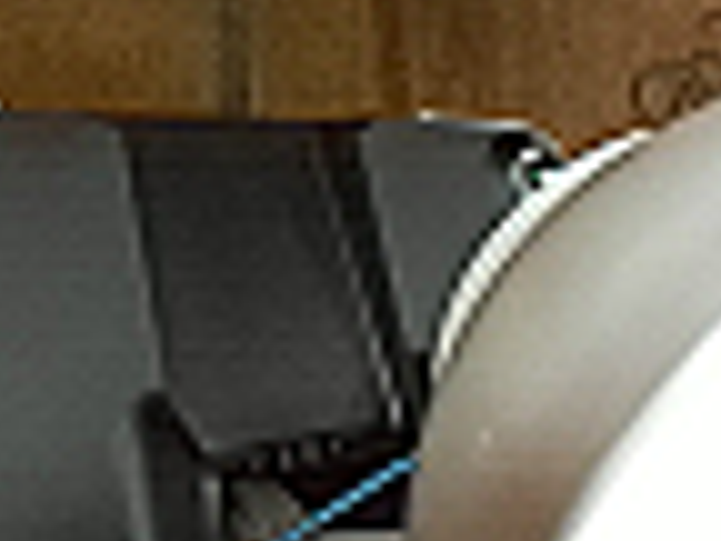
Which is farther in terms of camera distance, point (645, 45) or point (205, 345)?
point (645, 45)

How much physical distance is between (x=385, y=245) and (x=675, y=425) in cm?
56.1

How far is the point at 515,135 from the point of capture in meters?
0.784

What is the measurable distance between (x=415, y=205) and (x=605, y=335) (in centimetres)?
58.1

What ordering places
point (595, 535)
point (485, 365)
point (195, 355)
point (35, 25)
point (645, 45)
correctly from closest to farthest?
point (595, 535) → point (485, 365) → point (195, 355) → point (35, 25) → point (645, 45)

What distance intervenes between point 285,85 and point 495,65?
1.115 feet

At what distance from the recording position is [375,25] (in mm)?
1087

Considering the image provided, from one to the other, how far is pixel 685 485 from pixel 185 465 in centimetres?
43.9

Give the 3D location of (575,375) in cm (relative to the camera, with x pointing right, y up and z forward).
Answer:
(2.8, -1.3, 12.2)

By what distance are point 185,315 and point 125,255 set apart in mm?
71

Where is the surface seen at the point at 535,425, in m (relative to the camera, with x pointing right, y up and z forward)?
(0.023, -0.020, 0.122)

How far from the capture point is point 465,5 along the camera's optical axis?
1186 mm

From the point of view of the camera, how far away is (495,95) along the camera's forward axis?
3.933 ft

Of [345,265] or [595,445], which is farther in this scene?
[345,265]

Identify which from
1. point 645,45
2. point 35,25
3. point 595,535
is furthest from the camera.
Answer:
point 645,45

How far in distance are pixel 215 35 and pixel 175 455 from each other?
562 mm

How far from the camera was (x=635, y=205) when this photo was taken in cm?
13.6

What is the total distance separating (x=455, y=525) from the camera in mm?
127

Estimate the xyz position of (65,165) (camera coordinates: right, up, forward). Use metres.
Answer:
(-0.182, 0.065, 0.542)

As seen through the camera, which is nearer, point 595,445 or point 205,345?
point 595,445

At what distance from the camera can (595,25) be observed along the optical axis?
134.1cm

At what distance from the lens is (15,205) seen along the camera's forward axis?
0.518 m

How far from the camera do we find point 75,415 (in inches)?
19.93
